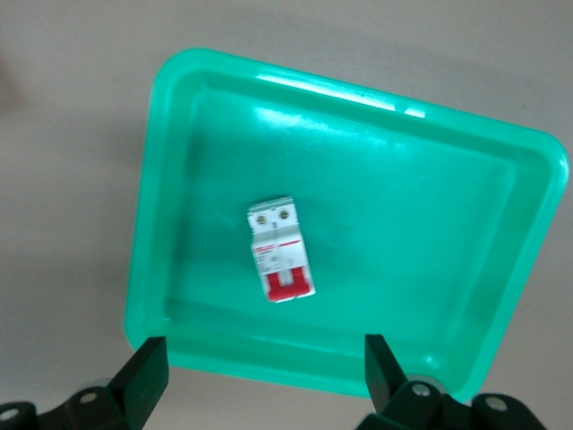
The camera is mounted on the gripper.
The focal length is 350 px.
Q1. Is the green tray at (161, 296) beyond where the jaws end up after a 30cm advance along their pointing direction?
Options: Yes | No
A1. No

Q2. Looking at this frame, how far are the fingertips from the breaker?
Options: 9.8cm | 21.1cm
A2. 9.8cm

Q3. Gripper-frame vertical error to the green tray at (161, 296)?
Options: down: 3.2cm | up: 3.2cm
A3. down: 3.2cm

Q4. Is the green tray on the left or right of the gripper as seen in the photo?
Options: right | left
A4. left

